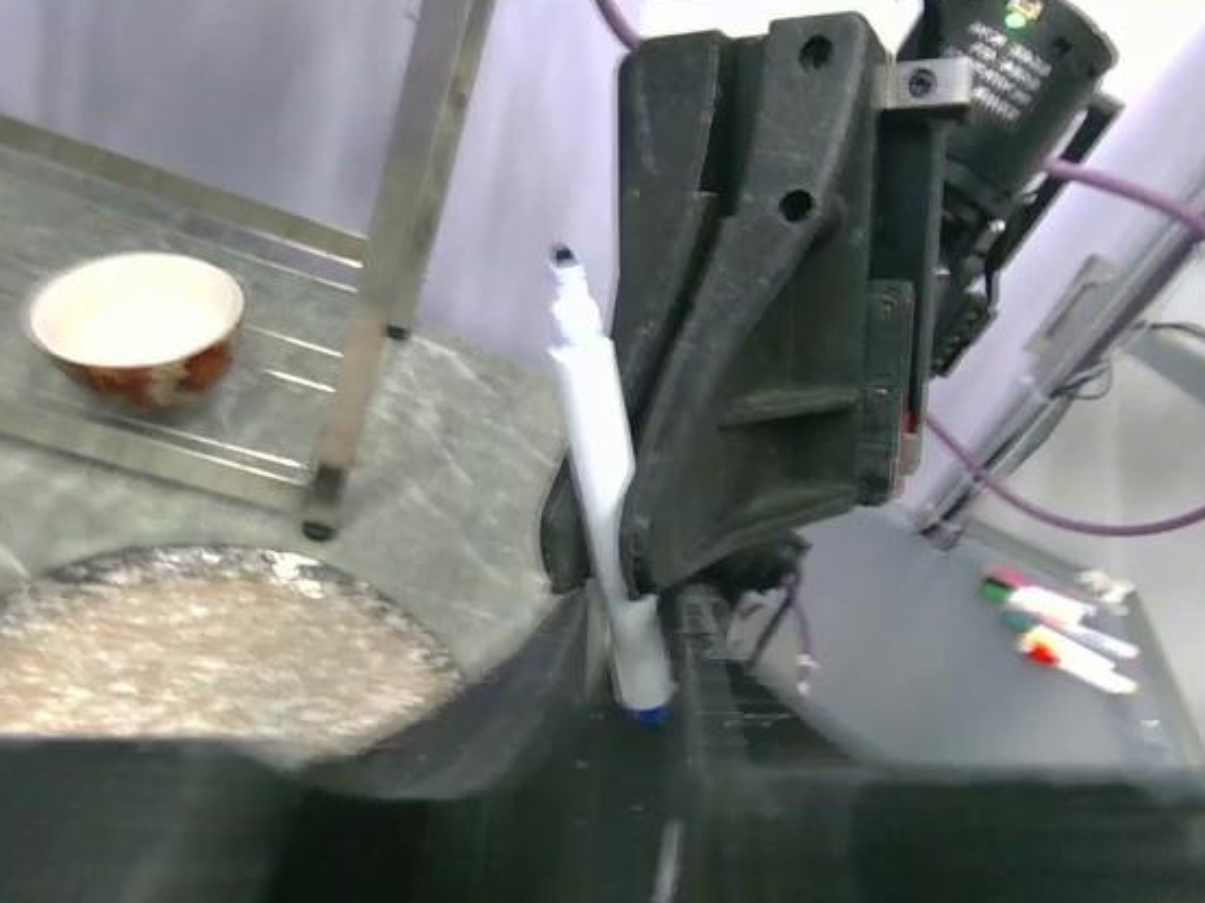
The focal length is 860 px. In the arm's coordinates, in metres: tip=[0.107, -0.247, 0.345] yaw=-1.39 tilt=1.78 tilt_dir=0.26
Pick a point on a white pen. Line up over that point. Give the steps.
White pen: at (584, 353)
Where the gripper would land: (637, 600)
Error right in the image ≈ -0.025 m
Error up in the image ≈ 0.001 m
Image right, in the arm's axes = (cos(yaw), sin(yaw)) = (cos(-1.39), sin(-1.39)) = (0.180, -0.984)
Image up, in the arm's axes = (-sin(yaw), cos(yaw)) = (0.984, 0.180)
Move = error right · image right + error up · image up = -0.025 · (0.180, -0.984) + 0.001 · (0.984, 0.180) = (-0.004, 0.025) m
Target = tip + move = (0.107, -0.247) + (-0.004, 0.025) = (0.103, -0.222) m
Distance to move = √((-0.004)² + 0.025²) = 0.025 m
Lined up before moving (within 0.02 m)? 0.025 ≥ 0.02, so no
